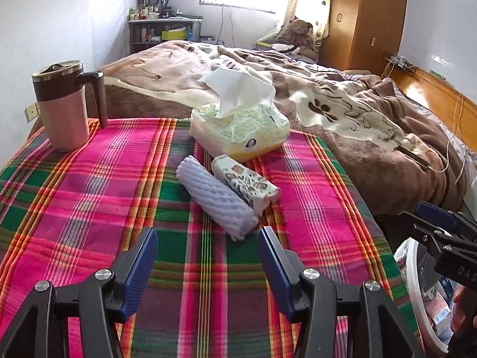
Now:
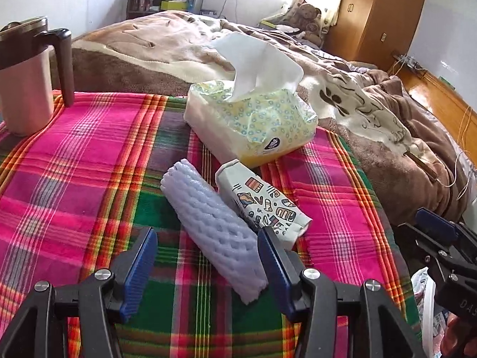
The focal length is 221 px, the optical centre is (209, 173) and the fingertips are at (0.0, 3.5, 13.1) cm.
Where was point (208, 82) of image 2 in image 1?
[205, 106]
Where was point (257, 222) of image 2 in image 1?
[238, 188]
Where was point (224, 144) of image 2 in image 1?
[217, 146]
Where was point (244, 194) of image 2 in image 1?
[230, 173]
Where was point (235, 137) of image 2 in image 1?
[224, 140]
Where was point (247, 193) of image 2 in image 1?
[232, 173]
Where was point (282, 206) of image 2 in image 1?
[258, 181]
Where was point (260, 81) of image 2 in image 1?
[240, 101]
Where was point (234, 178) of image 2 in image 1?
[224, 165]
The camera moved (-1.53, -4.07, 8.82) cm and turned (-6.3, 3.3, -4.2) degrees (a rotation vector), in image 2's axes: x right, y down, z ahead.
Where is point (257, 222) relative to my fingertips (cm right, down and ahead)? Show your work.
In image 1: (238, 188)
Lens distortion: small
Corrected for the turn = (238, 188) rotated by (6.3, -3.3, 4.2) degrees = (225, 165)
Shift in y = 165 - 222 = -57 px
Pixels from centre = 165 - 173 = -8 px
Depth = (focal length × move down - pixels from centre × move ahead) / shift = (221 × (-4.07) - (-8) × 8.82) / (-57) = (-899.47 - (-70.56)) / (-57) = -828.91 / (-57) = 14.5 cm
Right of the camera ≈ 3.3 cm
Down from the camera ≈ 3.3 cm
From the fingertips = (right, down, depth) - fingertips = (3.3, 3.3, 14.5) - (0.0, 3.5, 13.1) = (3.3, -0.2, 1.4) cm
Between the fingers? maybe
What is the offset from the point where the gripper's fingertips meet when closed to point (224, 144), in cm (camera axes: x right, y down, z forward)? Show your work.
In image 1: (217, 146)
Lens distortion: small
Corrected for the turn = (217, 146) rotated by (6.3, -3.3, 4.2) degrees = (207, 121)
Shift in y = 121 - 144 = -23 px
Pixels from centre = 121 - 173 = -52 px
Depth = (focal length × move down - pixels from centre × move ahead) / shift = (221 × (-4.07) - (-52) × 8.82) / (-23) = (-899.47 - (-458.64)) / (-23) = -440.83 / (-23) = 19.2 cm
Right of the camera = (x - centre x) × depth / focal length = (224 - 209) × 19.2 / 221 = 1.3 cm
Down from the camera = (y - centre y) × depth / focal length = (144 - 173) × 19.2 / 221 = -2.5 cm
From the fingertips = (right, down, depth) - fingertips = (1.3, -2.5, 19.2) - (0.0, 3.5, 13.1) = (1.3, -6.0, 6.1) cm
Between the fingers? no
